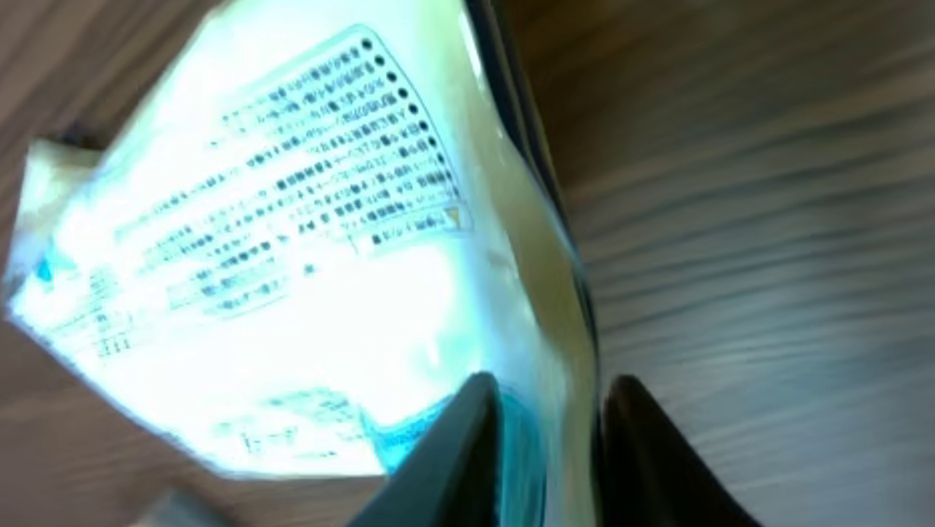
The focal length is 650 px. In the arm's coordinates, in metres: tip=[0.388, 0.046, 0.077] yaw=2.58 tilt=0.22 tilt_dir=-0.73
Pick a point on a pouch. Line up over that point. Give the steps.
Pouch: at (275, 275)
Where the gripper would land: (621, 184)
Error right in the picture ~ -0.078 m
Error up in the picture ~ -0.015 m
Picture right, in the arm's axes = (cos(yaw), sin(yaw)) = (cos(2.58), sin(2.58)) = (-0.846, 0.533)
Picture up, in the arm's axes = (-sin(yaw), cos(yaw)) = (-0.533, -0.846)
Move = error right * picture right + error up * picture up = -0.078 * (-0.846, 0.533) + (-0.015) * (-0.533, -0.846) = (0.074, -0.029) m
Target = tip + move = (0.388, 0.046) + (0.074, -0.029) = (0.462, 0.017) m
Length of the move = sqrt(0.074**2 + (-0.029)**2) = 0.079 m
Lined up before the move (within 0.02 m)? 0.079 >= 0.02, so no
